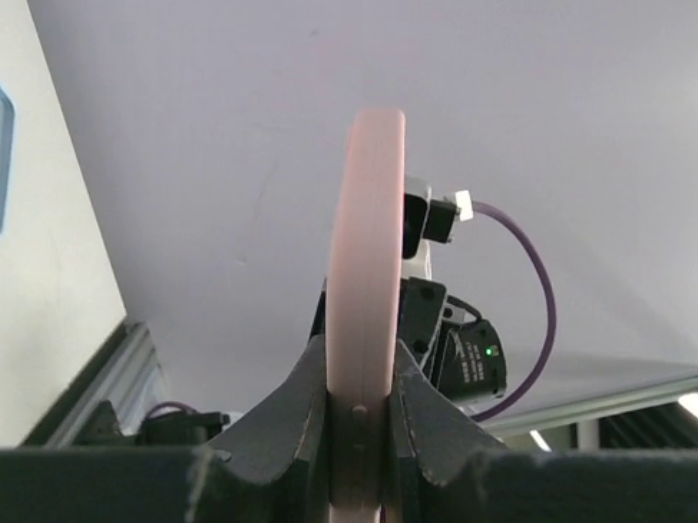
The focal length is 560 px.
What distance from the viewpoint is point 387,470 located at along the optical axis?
0.11 meters

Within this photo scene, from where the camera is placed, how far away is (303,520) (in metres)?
0.07

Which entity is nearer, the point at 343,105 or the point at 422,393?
the point at 422,393

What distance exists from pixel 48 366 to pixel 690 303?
926 millimetres

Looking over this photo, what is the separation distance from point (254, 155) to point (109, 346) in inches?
12.58

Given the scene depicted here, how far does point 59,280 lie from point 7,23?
10.99 inches

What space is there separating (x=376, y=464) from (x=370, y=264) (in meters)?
0.04

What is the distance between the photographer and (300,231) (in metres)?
0.83

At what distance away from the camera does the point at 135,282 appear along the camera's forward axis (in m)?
0.84

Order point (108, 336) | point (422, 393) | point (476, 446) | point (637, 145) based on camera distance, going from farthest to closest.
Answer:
point (637, 145)
point (108, 336)
point (422, 393)
point (476, 446)

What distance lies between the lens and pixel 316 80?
0.77m

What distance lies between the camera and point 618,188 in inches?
33.01

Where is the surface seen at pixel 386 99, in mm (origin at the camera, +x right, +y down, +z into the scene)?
(52, -223, 786)

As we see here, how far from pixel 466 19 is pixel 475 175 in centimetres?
21.1

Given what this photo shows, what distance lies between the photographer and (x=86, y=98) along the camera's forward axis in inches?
29.97

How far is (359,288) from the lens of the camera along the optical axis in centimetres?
9.1

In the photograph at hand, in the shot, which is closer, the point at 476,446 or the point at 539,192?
the point at 476,446

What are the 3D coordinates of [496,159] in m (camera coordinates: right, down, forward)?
(0.215, -0.147, 0.817)

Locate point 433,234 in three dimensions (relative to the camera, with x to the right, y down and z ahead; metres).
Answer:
(0.048, -0.015, 0.320)

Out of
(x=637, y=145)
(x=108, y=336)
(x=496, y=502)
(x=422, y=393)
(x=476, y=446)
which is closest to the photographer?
(x=496, y=502)

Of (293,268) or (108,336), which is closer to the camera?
(108,336)

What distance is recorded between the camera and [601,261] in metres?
0.87

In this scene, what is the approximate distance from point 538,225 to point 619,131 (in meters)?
0.18
